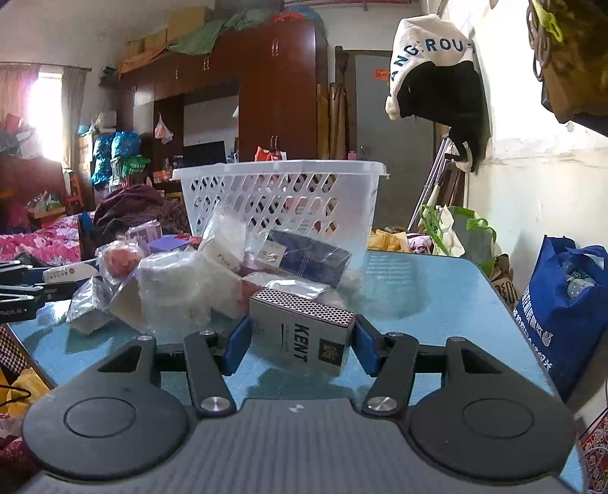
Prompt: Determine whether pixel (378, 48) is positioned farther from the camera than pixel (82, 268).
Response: Yes

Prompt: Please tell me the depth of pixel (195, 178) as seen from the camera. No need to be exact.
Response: Approximately 1 foot

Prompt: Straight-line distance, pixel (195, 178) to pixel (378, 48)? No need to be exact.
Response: Approximately 10 feet

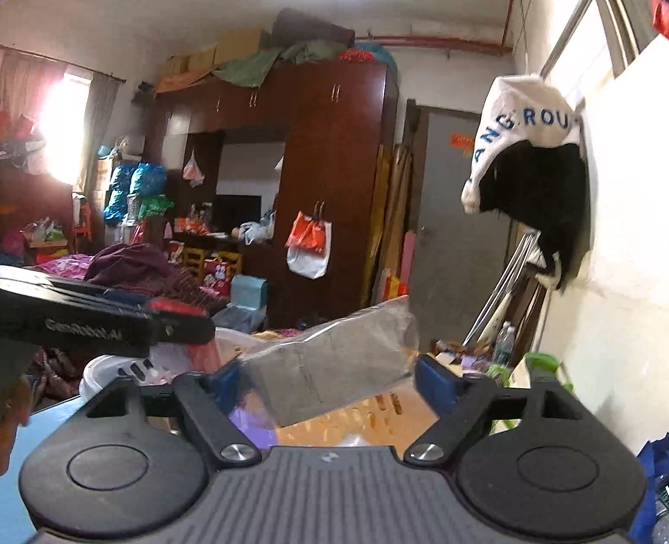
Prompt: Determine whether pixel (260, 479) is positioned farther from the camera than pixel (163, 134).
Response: No

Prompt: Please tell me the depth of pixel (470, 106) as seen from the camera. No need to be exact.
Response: Approximately 8 feet

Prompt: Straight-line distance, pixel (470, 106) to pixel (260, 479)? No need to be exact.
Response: Approximately 10 feet

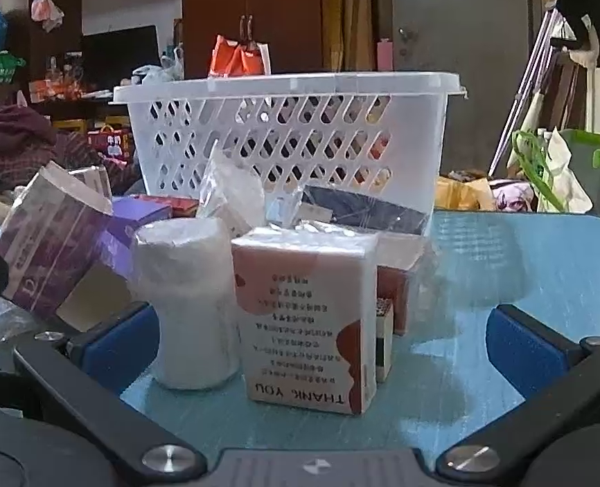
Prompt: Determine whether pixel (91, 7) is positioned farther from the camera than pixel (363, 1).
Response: Yes

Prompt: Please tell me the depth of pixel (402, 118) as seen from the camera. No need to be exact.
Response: Approximately 1 foot

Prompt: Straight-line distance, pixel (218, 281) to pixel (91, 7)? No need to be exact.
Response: Approximately 12 feet

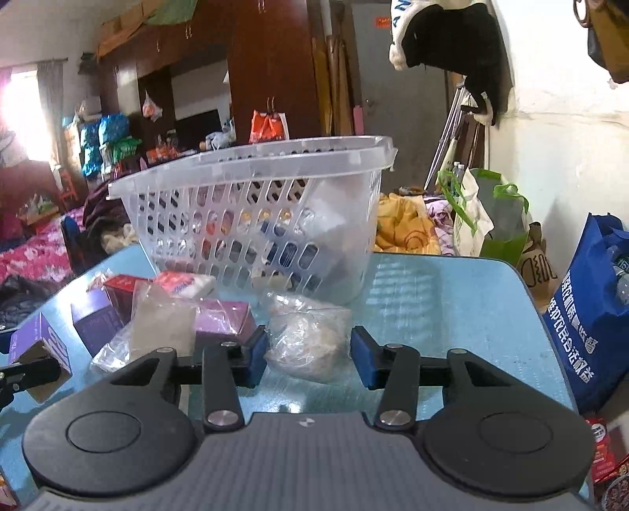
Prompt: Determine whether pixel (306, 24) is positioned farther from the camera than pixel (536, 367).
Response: Yes

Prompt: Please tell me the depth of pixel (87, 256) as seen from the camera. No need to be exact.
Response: Approximately 3 feet

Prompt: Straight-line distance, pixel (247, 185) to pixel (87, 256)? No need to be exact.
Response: Approximately 3 feet

